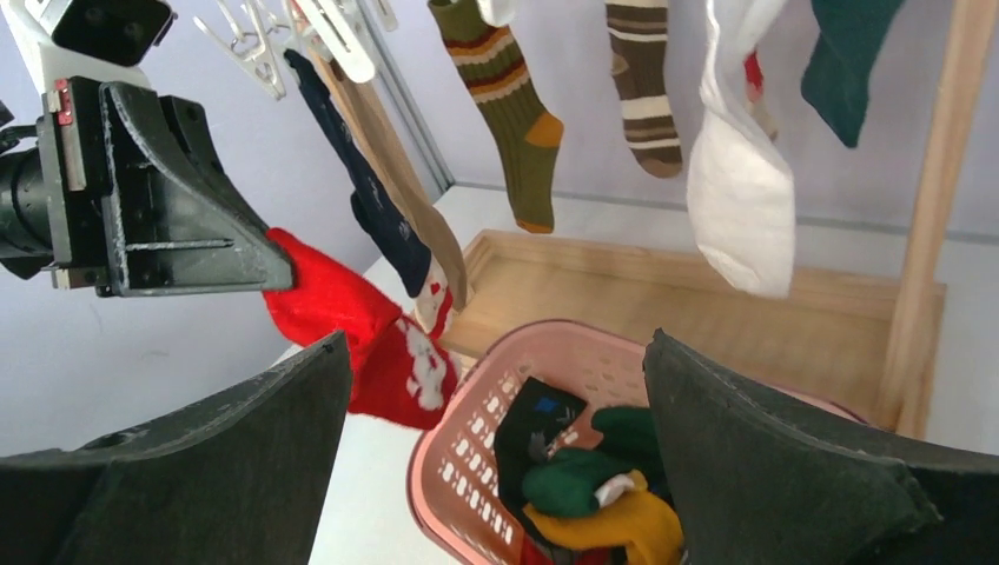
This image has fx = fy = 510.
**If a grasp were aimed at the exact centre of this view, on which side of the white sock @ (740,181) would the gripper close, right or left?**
left

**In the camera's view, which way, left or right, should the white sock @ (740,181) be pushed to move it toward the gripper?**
left

